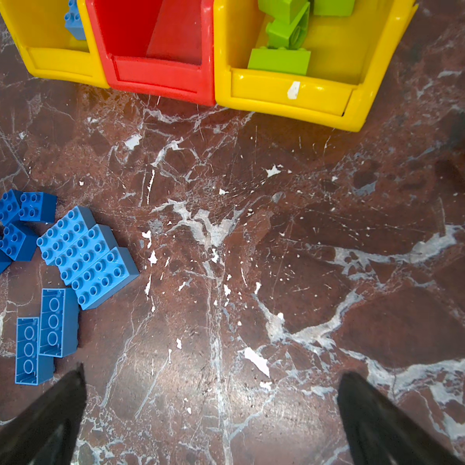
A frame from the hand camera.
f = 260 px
If the camera image is displayed rotated a half-turn, which side, left or right, would the light blue lego at 35,367 be on relative to the lime green lego at 281,60?
(A) right
(B) left
A
In Hebrew reading order, which of the lime green lego at 281,60 or the light blue lego at 35,367 would be read last?
(A) the light blue lego
(B) the lime green lego
A
If you index the photo as a matrix with rows counted from the top, does the lime green lego at 281,60 sit in a later row than the light blue lego at 35,367?
(A) yes
(B) no
B
